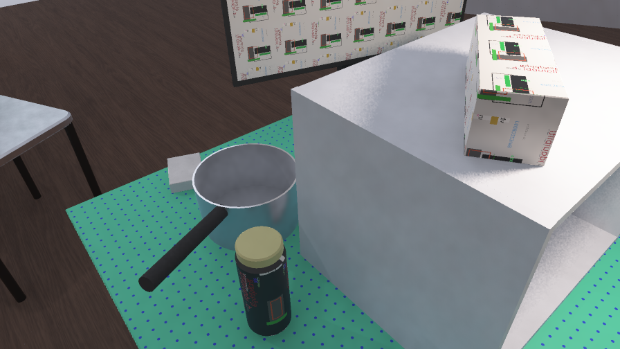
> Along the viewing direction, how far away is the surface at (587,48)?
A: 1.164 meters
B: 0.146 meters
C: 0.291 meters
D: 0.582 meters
D: 0.582 meters
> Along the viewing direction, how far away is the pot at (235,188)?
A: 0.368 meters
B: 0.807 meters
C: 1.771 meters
B: 0.807 meters
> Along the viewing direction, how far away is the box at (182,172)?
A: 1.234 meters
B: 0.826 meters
B: 0.826 meters
